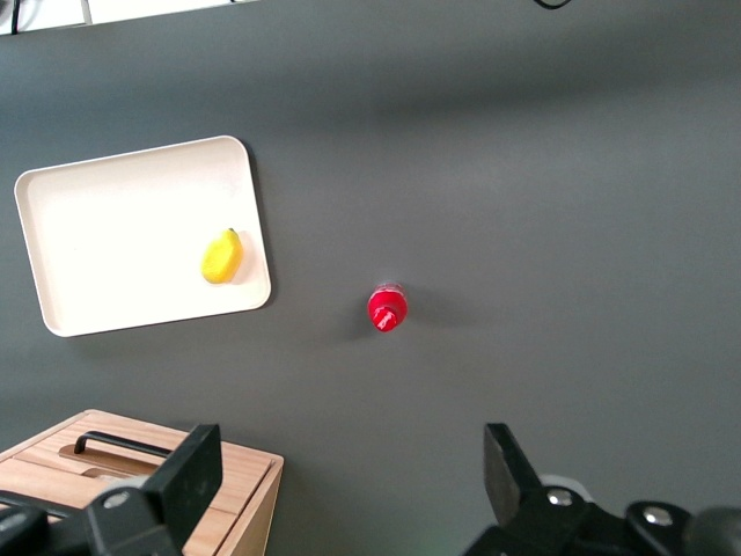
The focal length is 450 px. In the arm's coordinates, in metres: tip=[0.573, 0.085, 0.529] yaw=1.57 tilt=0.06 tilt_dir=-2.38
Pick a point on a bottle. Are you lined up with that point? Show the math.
Bottle: at (387, 304)
Spot straight below the gripper: (384, 288)
Error right in the image ≈ 0.004 m
Error up in the image ≈ -0.014 m
Image right, in the arm's axes = (cos(yaw), sin(yaw)) = (cos(1.57), sin(1.57)) = (0.001, 1.000)
Image up, in the arm's axes = (-sin(yaw), cos(yaw)) = (-1.000, 0.001)
Move = error right × image right + error up × image up = 0.004 × (0.001, 1.000) + (-0.014) × (-1.000, 0.001) = (0.014, 0.004) m
Target = tip + move = (0.573, 0.085) + (0.014, 0.004) = (0.587, 0.089) m
Distance to move = √(0.014² + 0.004²) = 0.015 m
Lined up (within 0.02 m)? 0.015 < 0.02, so yes
